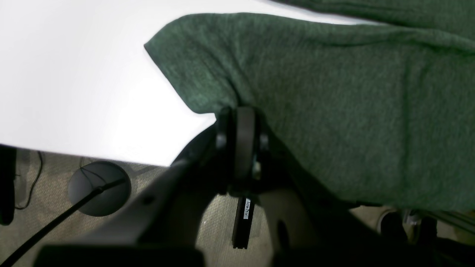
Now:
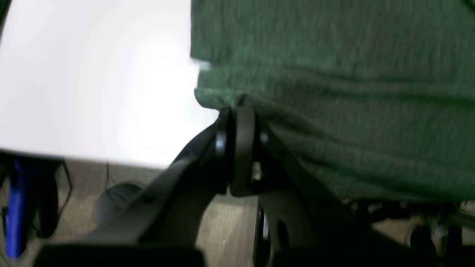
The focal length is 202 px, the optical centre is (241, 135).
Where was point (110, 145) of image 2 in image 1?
[51, 129]
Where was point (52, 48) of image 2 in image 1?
out of view
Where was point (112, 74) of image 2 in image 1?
[54, 32]
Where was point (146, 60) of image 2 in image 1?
[102, 16]
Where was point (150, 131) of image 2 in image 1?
[107, 115]
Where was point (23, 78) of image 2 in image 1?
out of view
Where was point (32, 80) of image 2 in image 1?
out of view
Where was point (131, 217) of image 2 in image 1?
on the gripper
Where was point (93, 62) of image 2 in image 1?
[26, 12]
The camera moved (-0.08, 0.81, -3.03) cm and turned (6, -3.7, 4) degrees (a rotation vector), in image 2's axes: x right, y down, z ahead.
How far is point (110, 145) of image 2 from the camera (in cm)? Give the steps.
Same point in image 1: (51, 129)
Lens distortion: small
Corrected for the turn = (51, 129) rotated by (-6, 3.7, -4) degrees = (74, 162)
Parallax in x = 74 − 110 = -36 px
Pixels from centre = 74 − 241 = -167 px
Depth = (focal length × move right − pixels from centre × move ahead) / parallax = (202 × (-0.08) − (-167) × (-3.03)) / (-36) = (-16.16 − 506.01) / (-36) = -522.17 / (-36) = 14.5 cm
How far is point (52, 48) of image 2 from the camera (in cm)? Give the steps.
Same point in image 1: out of view, so can't triangulate
Depth ≈ 13.8 cm
